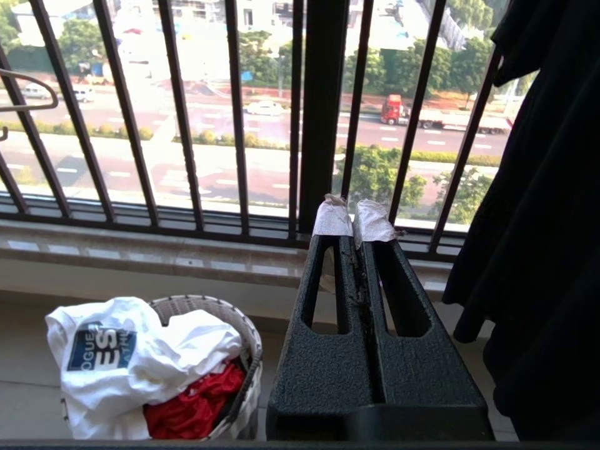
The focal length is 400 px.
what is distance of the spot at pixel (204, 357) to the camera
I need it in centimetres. ~77.6 cm
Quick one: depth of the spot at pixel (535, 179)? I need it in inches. ~16.9 in
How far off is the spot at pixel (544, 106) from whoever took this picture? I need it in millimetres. ~429 mm
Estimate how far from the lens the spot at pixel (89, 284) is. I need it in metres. ~1.198 m
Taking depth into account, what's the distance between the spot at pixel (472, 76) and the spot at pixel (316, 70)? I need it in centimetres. ~30.9 cm
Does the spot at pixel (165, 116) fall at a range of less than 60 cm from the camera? no
